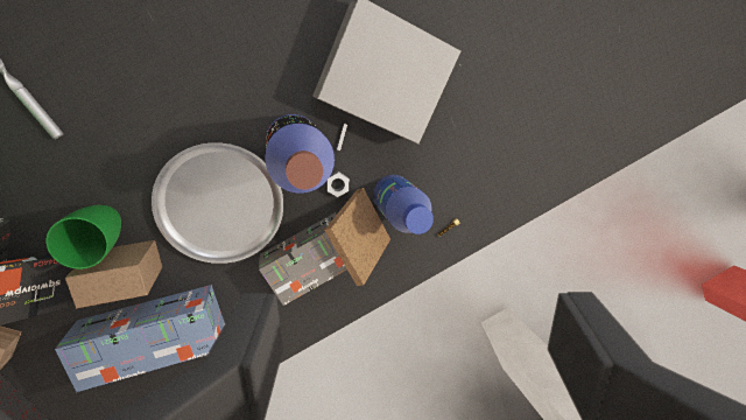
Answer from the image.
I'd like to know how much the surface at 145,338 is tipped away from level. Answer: Around 0 deg
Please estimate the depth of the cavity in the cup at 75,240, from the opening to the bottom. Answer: Around 0.071 m
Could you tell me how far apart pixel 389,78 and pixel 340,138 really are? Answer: Around 0.095 m
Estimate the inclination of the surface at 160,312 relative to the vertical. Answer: Around 0 deg
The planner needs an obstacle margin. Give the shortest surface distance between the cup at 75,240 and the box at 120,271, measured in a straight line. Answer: Around 0.007 m
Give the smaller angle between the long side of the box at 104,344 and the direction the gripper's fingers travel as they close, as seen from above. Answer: Around 10 deg
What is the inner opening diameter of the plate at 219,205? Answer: Around 0.138 m
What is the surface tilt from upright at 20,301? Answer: Around 39 deg
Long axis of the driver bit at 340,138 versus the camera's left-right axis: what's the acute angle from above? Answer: Around 73 deg
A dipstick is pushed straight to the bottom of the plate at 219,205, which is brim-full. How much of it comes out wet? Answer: Around 0.009 m
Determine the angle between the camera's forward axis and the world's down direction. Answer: Around 21 deg
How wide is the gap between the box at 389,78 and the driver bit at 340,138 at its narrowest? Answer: Around 0.013 m
